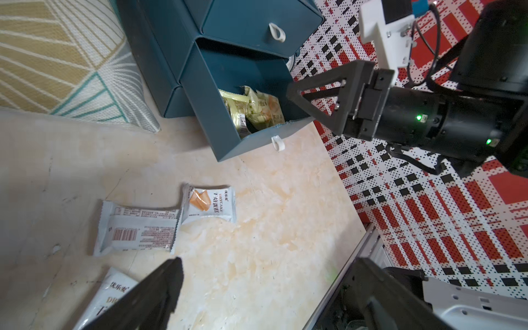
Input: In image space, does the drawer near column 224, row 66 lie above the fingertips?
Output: yes
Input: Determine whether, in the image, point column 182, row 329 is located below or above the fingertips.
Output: below
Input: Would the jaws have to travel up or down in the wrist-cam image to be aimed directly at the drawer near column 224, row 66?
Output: up
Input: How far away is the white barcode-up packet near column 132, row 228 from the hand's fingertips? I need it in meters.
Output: 0.186 metres
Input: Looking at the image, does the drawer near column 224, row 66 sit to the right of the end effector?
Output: no
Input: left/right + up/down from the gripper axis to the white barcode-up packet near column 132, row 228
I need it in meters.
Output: left: 0.149 metres and down: 0.066 metres
